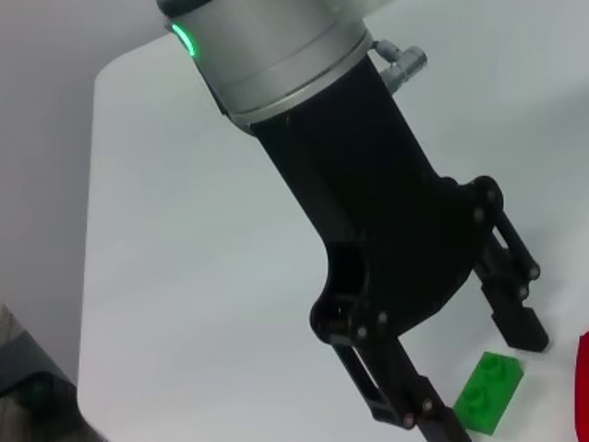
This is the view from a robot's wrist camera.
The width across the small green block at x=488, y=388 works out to 0.017 m.
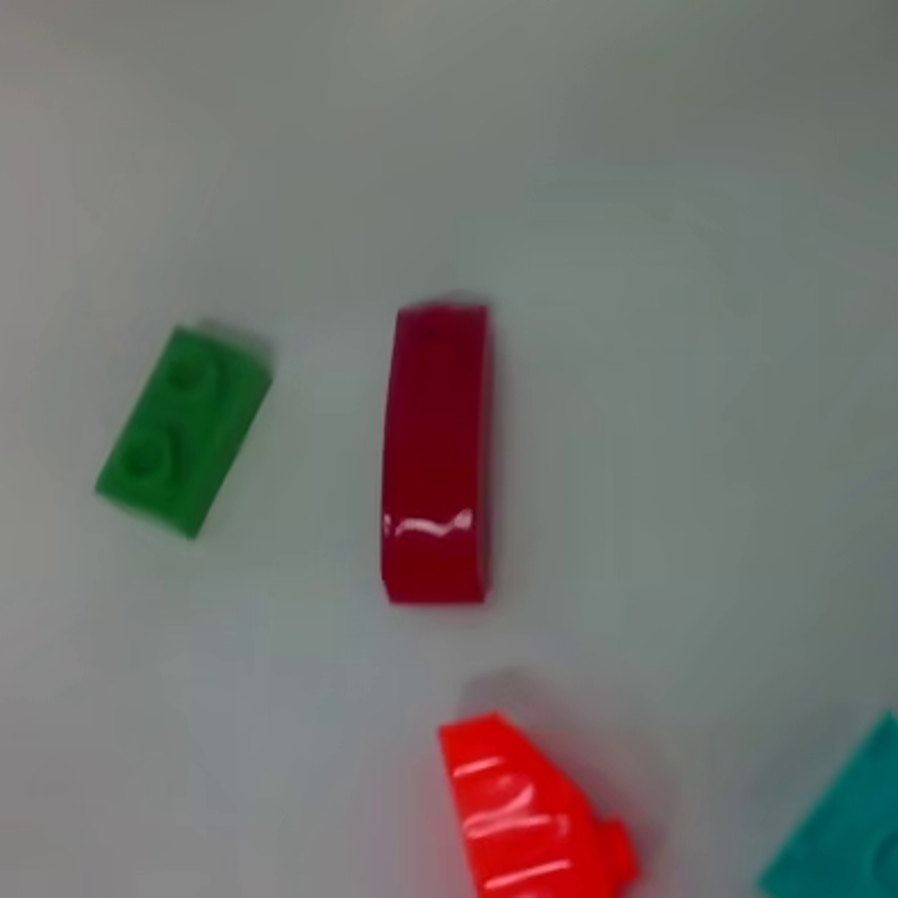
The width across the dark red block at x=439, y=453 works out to 0.017 m.
